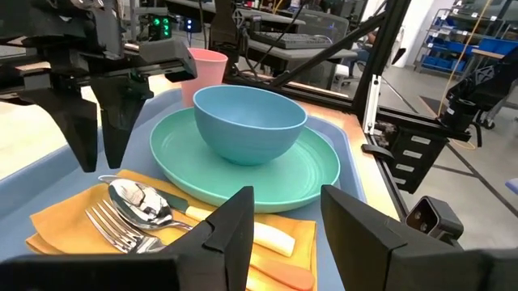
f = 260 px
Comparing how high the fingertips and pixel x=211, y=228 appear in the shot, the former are higher.
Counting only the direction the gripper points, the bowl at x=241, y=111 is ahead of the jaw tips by 0.30 m.
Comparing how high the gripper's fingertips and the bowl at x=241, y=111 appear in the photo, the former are lower.
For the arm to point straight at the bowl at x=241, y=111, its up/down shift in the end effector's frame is 0.03 m down.
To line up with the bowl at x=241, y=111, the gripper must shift left.
